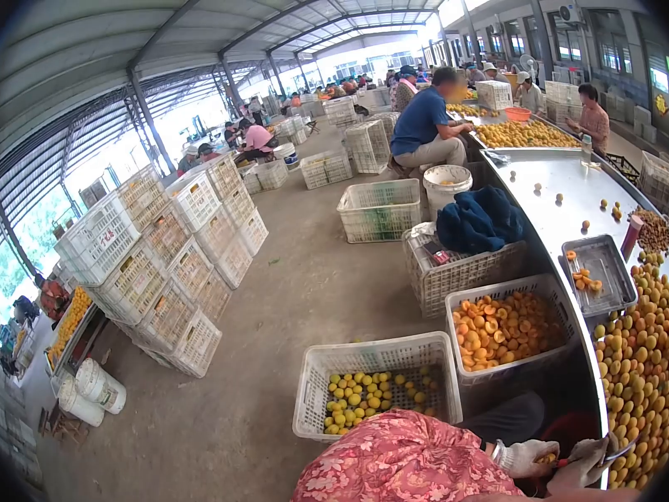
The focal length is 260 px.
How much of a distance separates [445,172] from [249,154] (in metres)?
2.766

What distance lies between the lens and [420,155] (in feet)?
5.386

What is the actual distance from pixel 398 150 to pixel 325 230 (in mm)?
797

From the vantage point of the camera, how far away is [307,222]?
2106mm

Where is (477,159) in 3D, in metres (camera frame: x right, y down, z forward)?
(1.175, -0.757, 1.780)

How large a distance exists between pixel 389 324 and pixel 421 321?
0.491ft

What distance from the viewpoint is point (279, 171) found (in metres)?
2.913

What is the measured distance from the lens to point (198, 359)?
3.945 ft

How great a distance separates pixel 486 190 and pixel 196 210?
1582mm

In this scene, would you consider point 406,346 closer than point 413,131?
Yes

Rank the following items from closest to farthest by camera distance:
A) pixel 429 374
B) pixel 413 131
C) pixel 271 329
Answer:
pixel 429 374, pixel 271 329, pixel 413 131

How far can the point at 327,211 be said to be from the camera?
2097 millimetres

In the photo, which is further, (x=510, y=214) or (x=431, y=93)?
(x=431, y=93)

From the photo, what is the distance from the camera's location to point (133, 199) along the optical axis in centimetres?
99.1

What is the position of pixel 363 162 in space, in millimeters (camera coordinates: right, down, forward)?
(288, -882, 2453)

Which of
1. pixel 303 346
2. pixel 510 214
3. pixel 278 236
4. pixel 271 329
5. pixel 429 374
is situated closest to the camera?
pixel 510 214

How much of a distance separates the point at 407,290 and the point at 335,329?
1.381 feet

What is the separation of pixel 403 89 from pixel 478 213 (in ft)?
7.275

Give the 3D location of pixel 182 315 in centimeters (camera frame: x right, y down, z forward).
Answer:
(-81.3, 34.4, 116.9)

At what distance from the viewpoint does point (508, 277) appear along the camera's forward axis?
99.6cm

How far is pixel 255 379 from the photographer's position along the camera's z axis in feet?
3.740

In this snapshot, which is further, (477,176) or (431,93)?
(477,176)

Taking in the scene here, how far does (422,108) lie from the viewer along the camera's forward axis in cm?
149.5
